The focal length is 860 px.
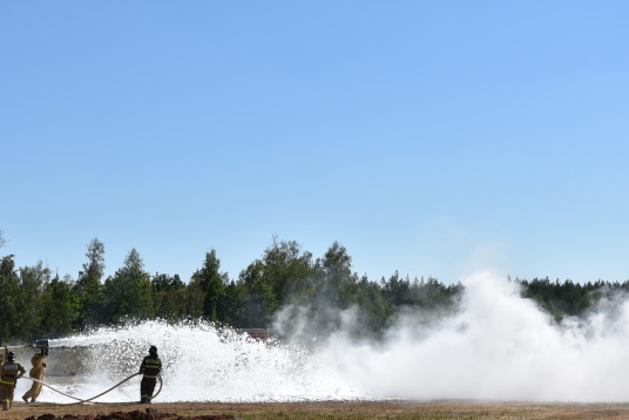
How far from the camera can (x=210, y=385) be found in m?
38.8

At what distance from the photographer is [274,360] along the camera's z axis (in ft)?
137

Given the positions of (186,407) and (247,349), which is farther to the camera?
(247,349)

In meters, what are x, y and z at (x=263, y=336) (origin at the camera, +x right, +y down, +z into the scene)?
(-4.11, 10.16, 68.91)

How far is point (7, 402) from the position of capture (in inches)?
1143

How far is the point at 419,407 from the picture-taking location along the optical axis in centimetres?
3119

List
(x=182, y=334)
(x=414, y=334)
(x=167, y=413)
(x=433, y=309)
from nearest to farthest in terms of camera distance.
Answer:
(x=167, y=413) < (x=182, y=334) < (x=414, y=334) < (x=433, y=309)

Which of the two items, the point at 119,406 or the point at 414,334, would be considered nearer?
the point at 119,406

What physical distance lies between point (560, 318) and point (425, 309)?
51.7 feet

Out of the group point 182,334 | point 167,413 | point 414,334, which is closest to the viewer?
point 167,413

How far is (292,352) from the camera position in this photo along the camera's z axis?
46784 mm

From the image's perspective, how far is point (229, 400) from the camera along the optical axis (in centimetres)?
3395

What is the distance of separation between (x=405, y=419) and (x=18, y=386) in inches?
824

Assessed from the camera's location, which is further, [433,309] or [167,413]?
[433,309]

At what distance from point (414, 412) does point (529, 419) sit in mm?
4306

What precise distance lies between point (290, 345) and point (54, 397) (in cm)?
2398

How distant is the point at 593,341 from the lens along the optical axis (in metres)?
43.9

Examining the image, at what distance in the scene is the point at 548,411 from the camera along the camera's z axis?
2846cm

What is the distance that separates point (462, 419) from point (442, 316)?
30365 millimetres

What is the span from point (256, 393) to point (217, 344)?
145 inches

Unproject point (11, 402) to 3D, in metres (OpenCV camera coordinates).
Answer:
(-10.65, 6.78, 29.80)

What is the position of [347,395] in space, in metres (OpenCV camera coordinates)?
(1.51, 8.40, 38.64)

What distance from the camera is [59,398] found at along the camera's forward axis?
1368 inches
